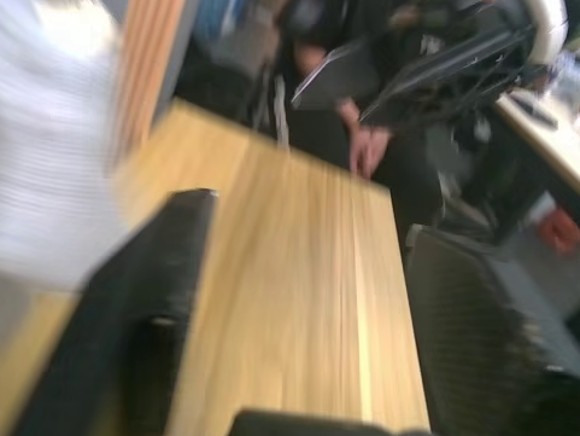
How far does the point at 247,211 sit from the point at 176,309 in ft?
1.57

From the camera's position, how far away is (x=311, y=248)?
51.8 centimetres

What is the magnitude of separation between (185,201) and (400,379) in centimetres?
35.3

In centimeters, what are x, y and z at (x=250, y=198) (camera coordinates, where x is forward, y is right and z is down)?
(56.3, -4.8, -2.4)

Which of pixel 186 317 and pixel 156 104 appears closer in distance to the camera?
pixel 186 317

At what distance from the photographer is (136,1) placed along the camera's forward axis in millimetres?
441

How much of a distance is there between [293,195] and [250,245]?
0.435ft

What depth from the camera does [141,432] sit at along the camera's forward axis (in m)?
0.07

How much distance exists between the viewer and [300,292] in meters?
0.45

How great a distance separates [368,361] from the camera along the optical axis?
403 millimetres

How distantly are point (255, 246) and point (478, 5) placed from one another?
0.34m

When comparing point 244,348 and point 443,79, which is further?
point 244,348

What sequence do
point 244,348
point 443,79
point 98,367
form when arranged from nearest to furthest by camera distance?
1. point 98,367
2. point 443,79
3. point 244,348

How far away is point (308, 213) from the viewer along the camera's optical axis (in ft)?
1.89

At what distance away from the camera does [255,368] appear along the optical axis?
0.36 meters

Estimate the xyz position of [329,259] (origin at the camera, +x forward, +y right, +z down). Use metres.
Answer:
(0.511, 0.041, 0.043)

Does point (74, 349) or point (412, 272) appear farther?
point (412, 272)

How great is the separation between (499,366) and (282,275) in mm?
397

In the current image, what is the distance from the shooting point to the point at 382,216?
0.63m

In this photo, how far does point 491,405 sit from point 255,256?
411 millimetres

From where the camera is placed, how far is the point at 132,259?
70 mm

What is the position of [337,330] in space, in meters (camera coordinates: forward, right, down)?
(0.423, 0.040, 0.098)

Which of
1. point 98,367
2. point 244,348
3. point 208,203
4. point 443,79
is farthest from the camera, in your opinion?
point 244,348
